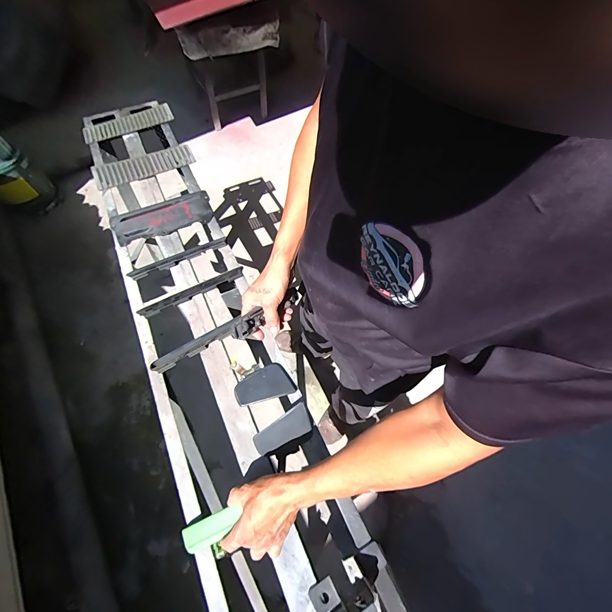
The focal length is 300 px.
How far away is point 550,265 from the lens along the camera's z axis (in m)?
0.17

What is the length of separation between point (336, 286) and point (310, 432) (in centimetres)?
32.8

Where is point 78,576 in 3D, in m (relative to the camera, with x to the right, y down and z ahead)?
(-0.810, 0.964, 1.079)

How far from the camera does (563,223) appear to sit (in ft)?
0.54

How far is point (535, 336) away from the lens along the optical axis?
20.1 centimetres

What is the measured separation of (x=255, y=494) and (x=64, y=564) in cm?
123.4

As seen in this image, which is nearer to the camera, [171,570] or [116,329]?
[171,570]

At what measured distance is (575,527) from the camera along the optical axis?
1.20 metres

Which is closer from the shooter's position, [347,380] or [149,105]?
[347,380]

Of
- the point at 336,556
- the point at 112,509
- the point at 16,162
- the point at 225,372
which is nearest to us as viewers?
the point at 225,372

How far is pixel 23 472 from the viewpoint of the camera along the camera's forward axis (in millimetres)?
1247

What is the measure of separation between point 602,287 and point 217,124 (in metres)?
2.63

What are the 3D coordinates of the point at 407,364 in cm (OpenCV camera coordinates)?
(14.5, 8.4, 43.3)

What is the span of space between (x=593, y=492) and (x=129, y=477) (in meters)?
1.89

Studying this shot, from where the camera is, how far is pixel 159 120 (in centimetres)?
106.0

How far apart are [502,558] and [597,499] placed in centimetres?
44.7

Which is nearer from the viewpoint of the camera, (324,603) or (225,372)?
(324,603)

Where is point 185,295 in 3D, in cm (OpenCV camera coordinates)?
(-28.1, -2.5, 70.6)

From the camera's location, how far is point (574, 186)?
154 mm

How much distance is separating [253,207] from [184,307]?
1363mm

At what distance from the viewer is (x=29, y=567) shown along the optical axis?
1.08m

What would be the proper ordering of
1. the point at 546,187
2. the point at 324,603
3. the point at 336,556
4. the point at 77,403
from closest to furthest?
the point at 546,187 → the point at 324,603 → the point at 336,556 → the point at 77,403

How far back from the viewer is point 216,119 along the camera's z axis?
2218mm
